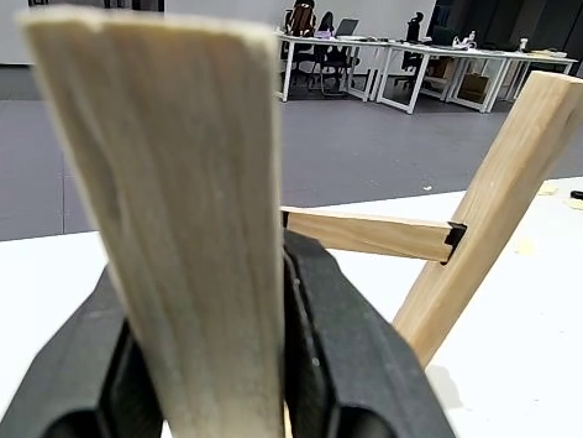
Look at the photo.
How far does the leg at column 190, row 231 lie from the point of view of this shot?
5.2 cm

How long would a straight line from point column 477, row 246 to the leg at column 190, row 231 be?
17.2 cm

How far does the camera sit from point column 477, row 246?
19.0 cm

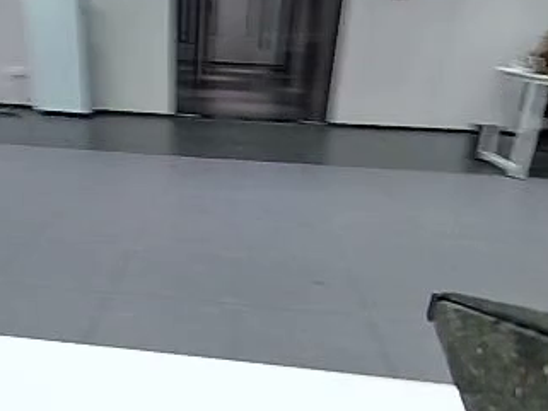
How far does point column 154, row 360 lie from the point of view of this shot?
34.4 cm

How long would a straight line from point column 154, row 360 to point column 52, row 396 be?
7.4 cm

How far does the camera sit from point column 89, row 396?
30.0 cm

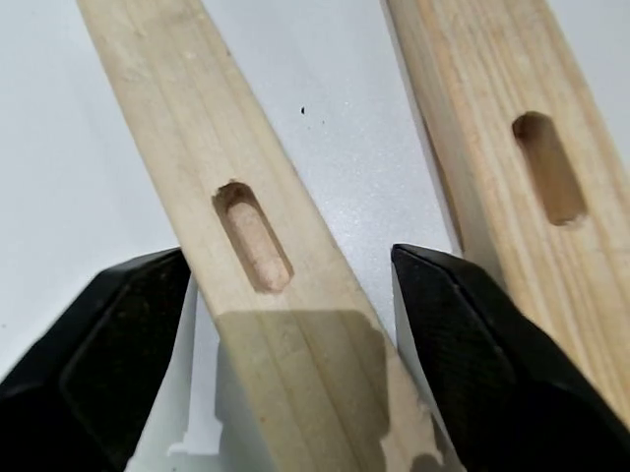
How far does point column 150, row 169 lie from the point of view of this shot?
9.1 cm

How long would a straight line from the outer leg at column 256, row 236 to point column 392, row 163 be?
5.8 cm

How far does the camera sit from point column 243, row 374?
7.9 cm

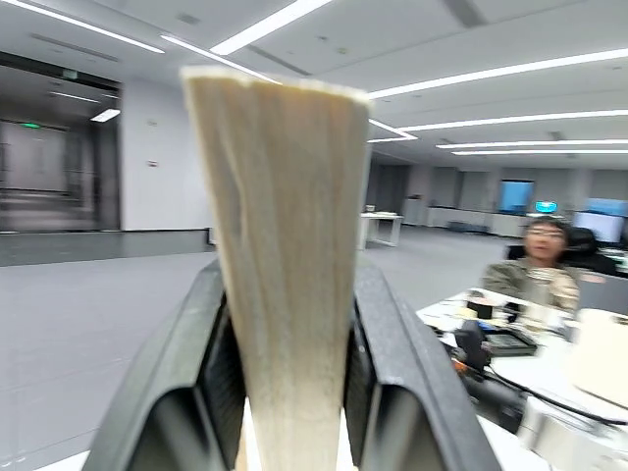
How far does point column 380, row 273 lie from the point of view of this shot?
7.1 cm

How long would a straight line from point column 338, row 319 to point column 501, row 329 be?
104.6 cm

How far does the camera sit from point column 235, row 440?
6.7 cm

